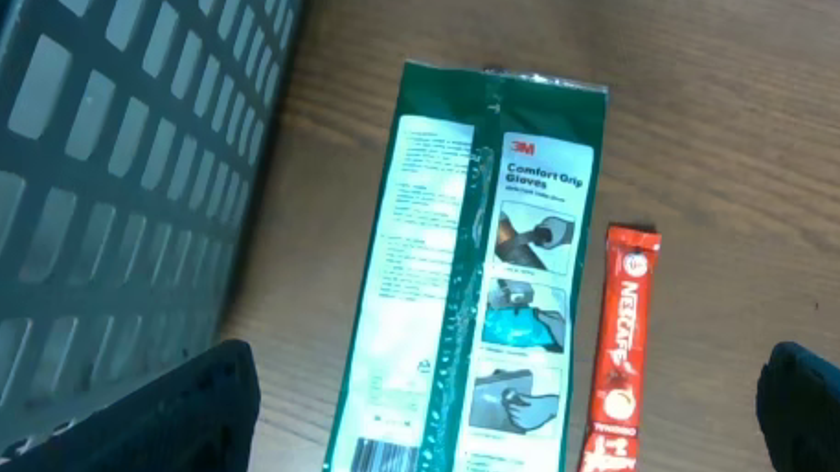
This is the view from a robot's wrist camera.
**Is the small orange-edged packet near column 620, row 338 inside 0.1 m of the manipulator's finger tips?
A) Yes
B) No**
B) No

**Where do I need to move, side to side and up and down, to be pointing at the long green glove package near column 453, row 408?
A) left 0.03 m, down 0.20 m
B) left 0.03 m, up 0.20 m
C) right 0.03 m, up 0.20 m
D) right 0.03 m, down 0.20 m**
A) left 0.03 m, down 0.20 m

